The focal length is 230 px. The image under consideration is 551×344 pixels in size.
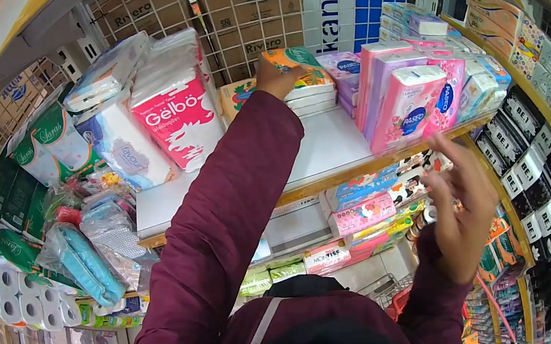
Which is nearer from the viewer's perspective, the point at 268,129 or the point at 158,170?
the point at 268,129

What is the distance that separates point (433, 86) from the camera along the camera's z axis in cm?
23.3

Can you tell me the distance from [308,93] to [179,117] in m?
0.220

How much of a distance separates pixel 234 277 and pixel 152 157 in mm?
215

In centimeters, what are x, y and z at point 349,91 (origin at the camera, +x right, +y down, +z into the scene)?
(13.1, -14.3, 36.6)

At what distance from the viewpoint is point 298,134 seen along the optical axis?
0.323 meters

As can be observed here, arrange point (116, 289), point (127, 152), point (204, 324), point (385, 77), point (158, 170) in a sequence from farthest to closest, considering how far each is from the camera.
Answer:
point (116, 289)
point (158, 170)
point (127, 152)
point (385, 77)
point (204, 324)

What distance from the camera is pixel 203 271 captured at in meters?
0.214

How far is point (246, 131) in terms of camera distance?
0.932 feet

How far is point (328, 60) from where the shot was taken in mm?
423

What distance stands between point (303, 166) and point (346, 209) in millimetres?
360

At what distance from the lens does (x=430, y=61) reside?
258 millimetres

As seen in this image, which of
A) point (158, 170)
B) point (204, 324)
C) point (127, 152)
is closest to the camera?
point (204, 324)

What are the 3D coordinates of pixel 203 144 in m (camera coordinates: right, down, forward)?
(-0.110, -0.042, 0.333)

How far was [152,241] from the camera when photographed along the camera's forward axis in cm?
31.8

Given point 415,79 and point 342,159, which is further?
point 342,159

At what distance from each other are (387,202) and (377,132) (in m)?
0.405

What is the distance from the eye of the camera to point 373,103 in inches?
12.04

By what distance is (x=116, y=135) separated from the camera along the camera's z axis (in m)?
0.252

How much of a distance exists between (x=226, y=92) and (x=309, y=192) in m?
0.279

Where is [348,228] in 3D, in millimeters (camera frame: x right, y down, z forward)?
(215, 163, 625)

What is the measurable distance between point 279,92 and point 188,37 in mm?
204

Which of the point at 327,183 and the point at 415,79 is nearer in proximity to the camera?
the point at 415,79
